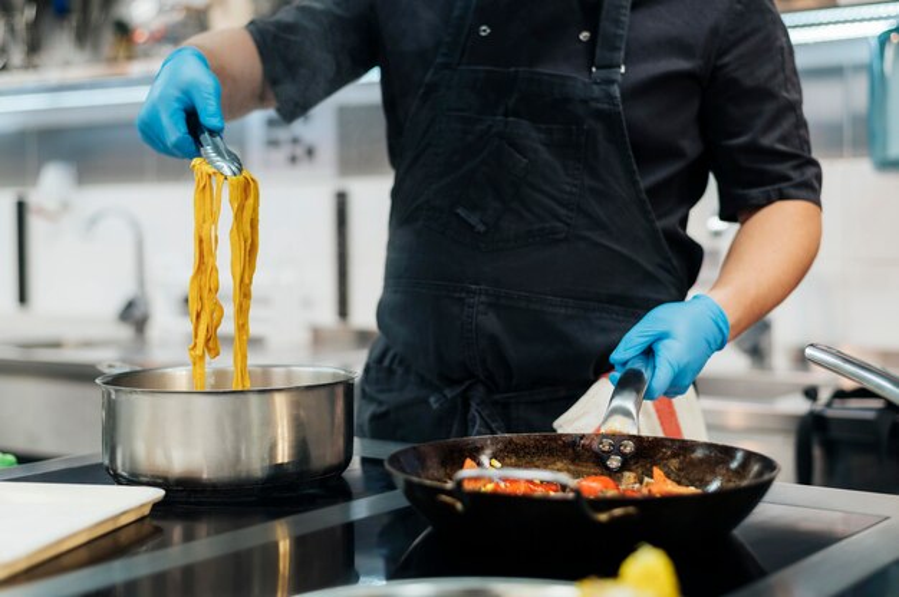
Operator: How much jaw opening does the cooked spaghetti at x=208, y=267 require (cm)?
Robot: ~5.5 cm
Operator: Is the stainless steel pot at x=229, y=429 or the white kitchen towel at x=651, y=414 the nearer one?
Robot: the stainless steel pot
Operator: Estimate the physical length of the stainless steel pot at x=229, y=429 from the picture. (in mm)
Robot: ~197 mm
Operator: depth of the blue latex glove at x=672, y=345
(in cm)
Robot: ~161.9 cm
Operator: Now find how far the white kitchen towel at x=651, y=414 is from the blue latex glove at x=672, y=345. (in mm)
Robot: ~162 mm
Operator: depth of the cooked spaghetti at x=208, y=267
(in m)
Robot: ~1.643 m
